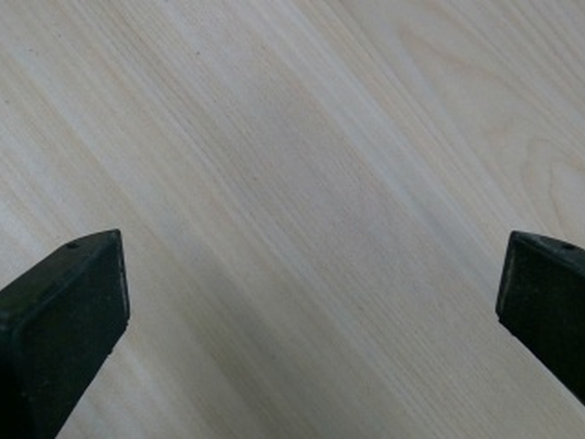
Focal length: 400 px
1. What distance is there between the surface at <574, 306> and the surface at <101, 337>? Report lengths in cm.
9.2
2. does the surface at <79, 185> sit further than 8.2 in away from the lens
no
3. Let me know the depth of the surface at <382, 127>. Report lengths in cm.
16.3
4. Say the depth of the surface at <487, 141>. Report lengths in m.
0.171
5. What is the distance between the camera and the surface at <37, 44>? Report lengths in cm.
14.1
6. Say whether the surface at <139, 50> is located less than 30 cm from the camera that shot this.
yes
